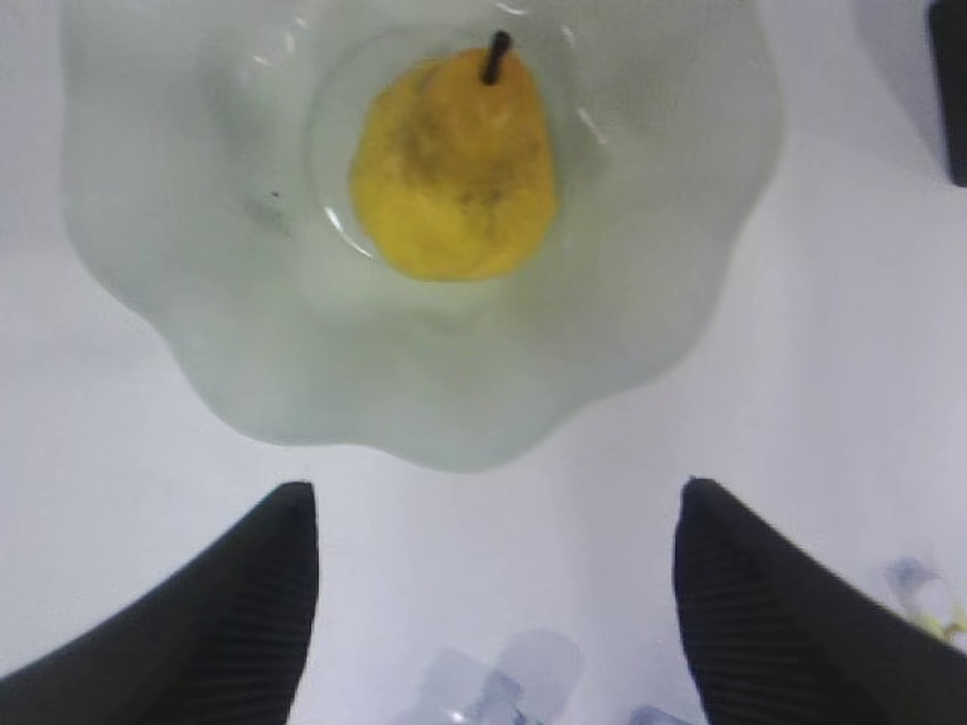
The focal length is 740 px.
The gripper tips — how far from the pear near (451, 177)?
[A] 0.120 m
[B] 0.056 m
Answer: A
